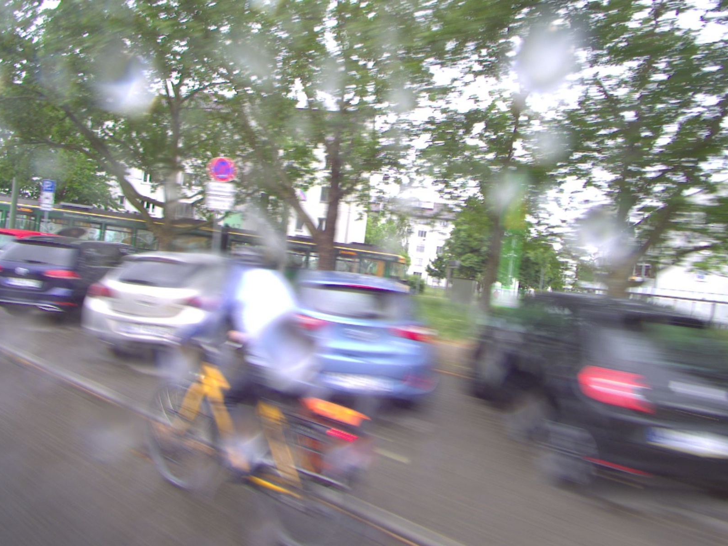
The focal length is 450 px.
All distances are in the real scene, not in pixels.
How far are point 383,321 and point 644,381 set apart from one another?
2.32m

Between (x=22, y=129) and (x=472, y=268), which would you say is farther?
(x=472, y=268)

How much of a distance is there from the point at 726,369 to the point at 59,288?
8.69m

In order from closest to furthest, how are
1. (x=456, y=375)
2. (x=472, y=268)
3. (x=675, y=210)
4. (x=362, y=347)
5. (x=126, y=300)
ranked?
(x=362, y=347) → (x=126, y=300) → (x=456, y=375) → (x=675, y=210) → (x=472, y=268)

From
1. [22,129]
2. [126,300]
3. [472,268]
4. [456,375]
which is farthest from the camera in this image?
[472,268]

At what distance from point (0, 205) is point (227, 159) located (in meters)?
23.5

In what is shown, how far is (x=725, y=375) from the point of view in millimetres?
3355

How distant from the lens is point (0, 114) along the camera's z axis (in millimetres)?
19972

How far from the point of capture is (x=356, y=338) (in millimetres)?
4467

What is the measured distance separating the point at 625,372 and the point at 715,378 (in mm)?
694

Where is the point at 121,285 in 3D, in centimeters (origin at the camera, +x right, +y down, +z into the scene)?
(-309, 16, 570)

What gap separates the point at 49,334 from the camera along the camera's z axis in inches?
280

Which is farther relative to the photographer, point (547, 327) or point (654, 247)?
point (654, 247)

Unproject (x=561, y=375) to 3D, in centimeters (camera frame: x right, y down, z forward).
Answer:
(164, 82, 371)

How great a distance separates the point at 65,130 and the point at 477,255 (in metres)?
33.6

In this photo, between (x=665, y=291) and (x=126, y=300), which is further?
(x=665, y=291)

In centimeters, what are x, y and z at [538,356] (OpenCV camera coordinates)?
(163, 75, 416)

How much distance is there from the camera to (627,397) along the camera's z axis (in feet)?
10.9

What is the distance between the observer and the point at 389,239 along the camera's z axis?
68967mm

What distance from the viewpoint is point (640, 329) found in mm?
3676

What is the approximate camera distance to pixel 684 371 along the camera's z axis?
134 inches

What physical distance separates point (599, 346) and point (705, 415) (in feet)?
2.68

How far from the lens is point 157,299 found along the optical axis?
5.58 m
